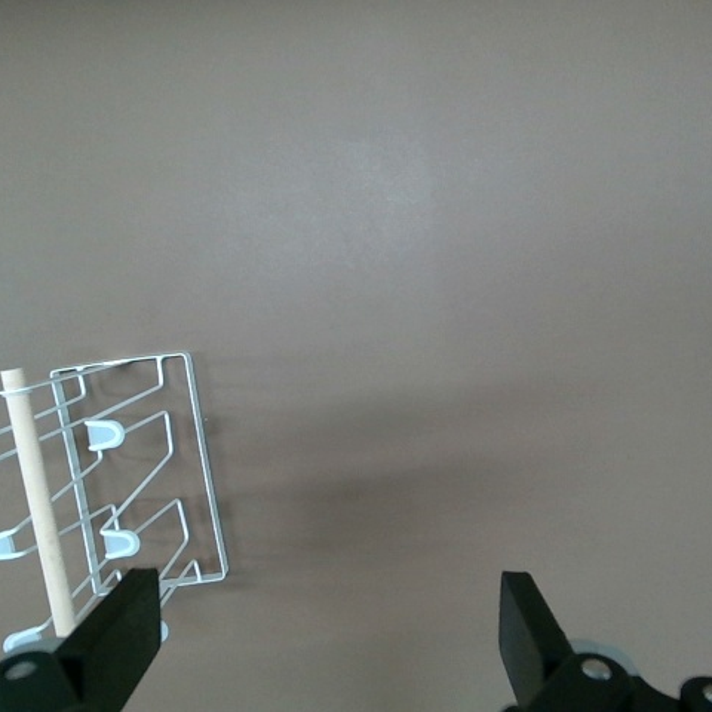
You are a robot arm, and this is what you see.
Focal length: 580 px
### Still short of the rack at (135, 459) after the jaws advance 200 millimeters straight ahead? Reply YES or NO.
YES

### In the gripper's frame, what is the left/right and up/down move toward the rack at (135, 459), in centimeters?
21.7 left, then 6.5 down

